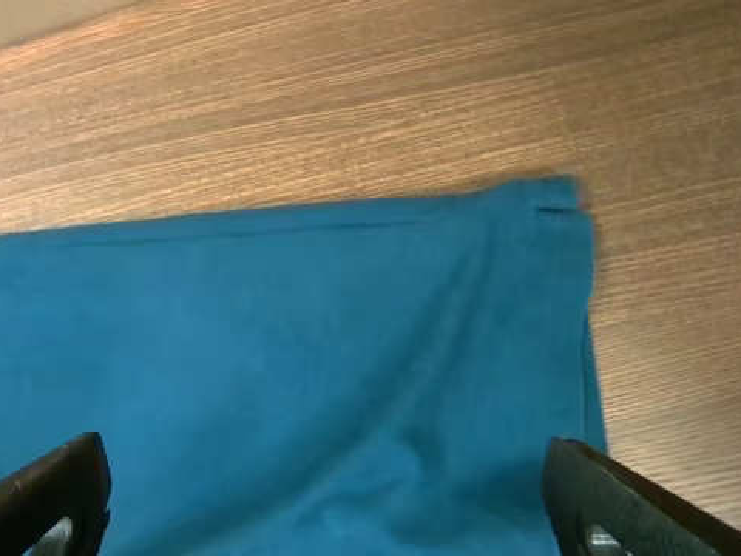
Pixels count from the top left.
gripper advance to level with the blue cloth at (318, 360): 16.4 centimeters
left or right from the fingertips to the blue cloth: left
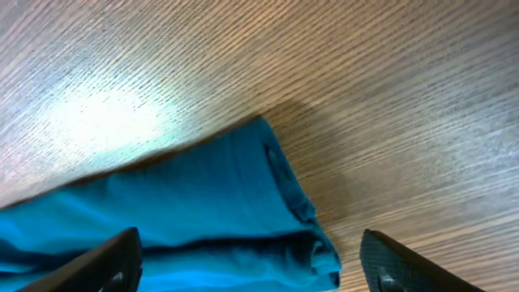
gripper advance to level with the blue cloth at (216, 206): 8.0 centimeters
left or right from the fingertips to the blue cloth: left
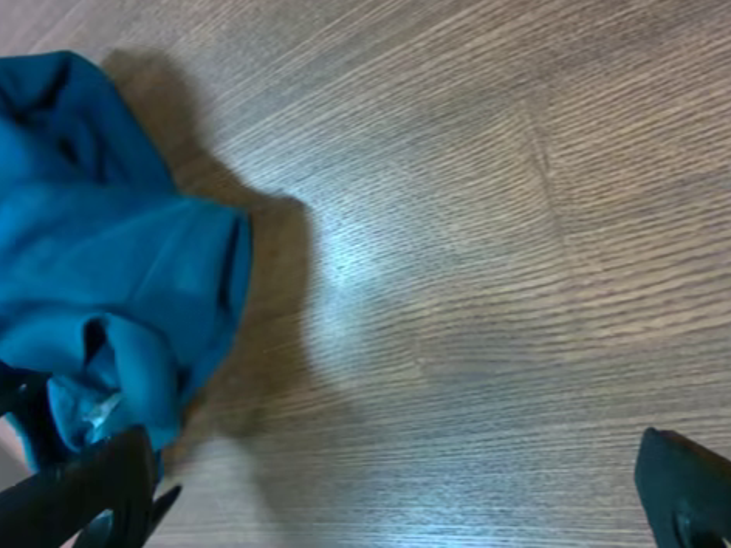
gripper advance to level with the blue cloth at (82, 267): 14.1 centimeters
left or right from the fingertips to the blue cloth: left
